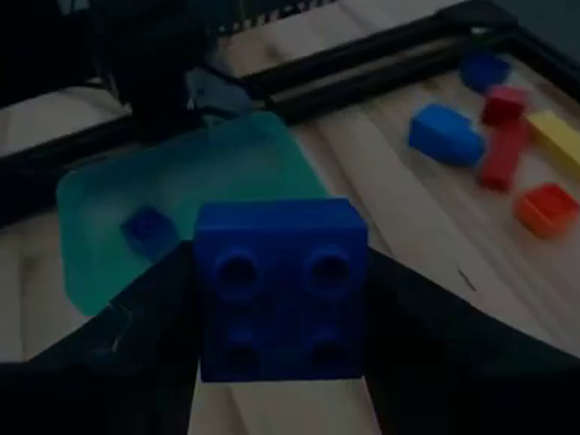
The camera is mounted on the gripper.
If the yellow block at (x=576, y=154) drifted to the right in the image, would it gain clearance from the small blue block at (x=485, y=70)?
yes

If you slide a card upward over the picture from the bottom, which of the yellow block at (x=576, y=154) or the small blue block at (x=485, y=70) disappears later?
the small blue block

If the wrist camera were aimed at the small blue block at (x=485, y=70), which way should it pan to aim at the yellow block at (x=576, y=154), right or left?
right

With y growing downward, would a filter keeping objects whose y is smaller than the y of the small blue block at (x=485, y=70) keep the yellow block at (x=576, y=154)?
no

